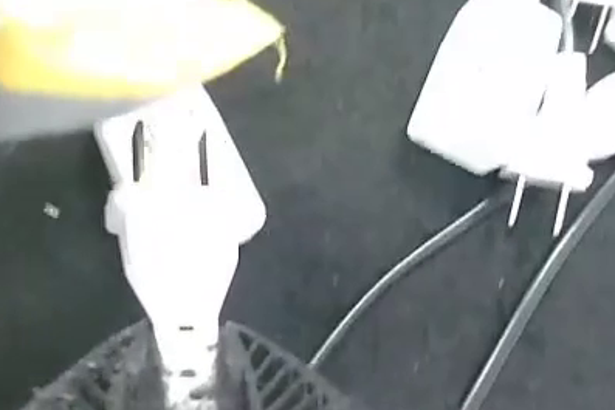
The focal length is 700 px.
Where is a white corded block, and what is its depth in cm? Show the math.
Position in the image: (487, 82)
Edges: (439, 48), (543, 93)
Span in pixels = sqrt((543 - 439)**2 + (93 - 48)**2) = 113 px
Real span ~ 3.2 cm
Depth = focal length * real span / span in pixels = 700 * 3.2 / 113 = 19.8 cm
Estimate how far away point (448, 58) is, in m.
0.203
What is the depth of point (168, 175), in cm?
12.4
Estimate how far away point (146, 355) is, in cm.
11.7
